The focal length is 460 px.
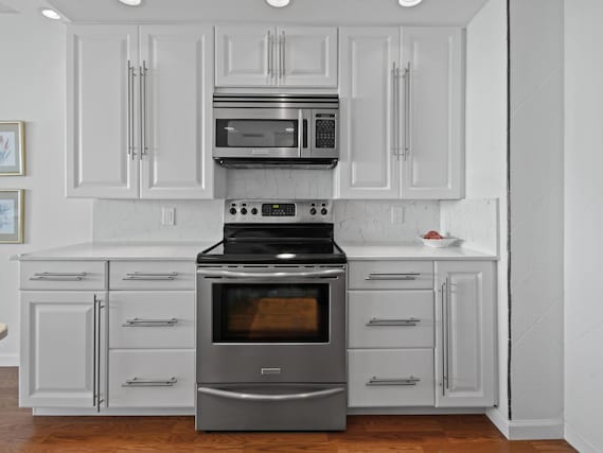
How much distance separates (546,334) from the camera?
227 cm

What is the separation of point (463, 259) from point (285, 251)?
93 cm

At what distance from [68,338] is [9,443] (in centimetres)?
54

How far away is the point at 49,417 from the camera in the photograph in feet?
8.01

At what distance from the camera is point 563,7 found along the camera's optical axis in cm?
225

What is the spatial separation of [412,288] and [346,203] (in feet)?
2.94

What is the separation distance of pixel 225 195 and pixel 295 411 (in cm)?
142

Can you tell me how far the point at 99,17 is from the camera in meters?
2.61

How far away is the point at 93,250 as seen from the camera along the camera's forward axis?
2.58 metres

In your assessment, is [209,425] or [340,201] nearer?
[209,425]

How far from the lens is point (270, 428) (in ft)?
7.57

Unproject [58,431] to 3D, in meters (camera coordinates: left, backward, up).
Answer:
(1.23, -2.31, -1.04)

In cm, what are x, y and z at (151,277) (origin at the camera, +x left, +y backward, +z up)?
(78, -236, -26)

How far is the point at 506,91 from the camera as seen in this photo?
88.8 inches

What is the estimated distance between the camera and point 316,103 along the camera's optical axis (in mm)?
2654

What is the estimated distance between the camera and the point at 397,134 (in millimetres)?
2726

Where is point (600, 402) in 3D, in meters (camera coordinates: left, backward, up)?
(-1.30, -2.01, -0.76)

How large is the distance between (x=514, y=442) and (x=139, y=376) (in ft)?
6.22

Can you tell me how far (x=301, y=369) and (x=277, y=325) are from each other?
0.26 m

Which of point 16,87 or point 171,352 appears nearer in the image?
point 171,352
